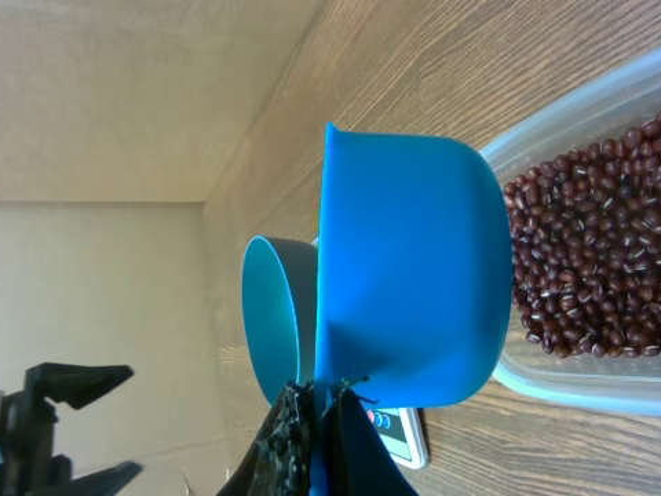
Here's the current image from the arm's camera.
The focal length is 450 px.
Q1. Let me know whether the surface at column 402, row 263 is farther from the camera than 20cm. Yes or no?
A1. no

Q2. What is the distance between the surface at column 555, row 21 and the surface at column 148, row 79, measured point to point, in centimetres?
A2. Estimated: 50.6cm.

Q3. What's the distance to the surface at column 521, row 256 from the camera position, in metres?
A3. Roughly 0.221m.

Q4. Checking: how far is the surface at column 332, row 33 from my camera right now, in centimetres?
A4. Around 47.8cm.

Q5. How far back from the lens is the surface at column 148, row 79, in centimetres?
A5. About 58.2cm from the camera.

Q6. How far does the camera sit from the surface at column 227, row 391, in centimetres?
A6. The surface at column 227, row 391 sits about 106.2cm away.

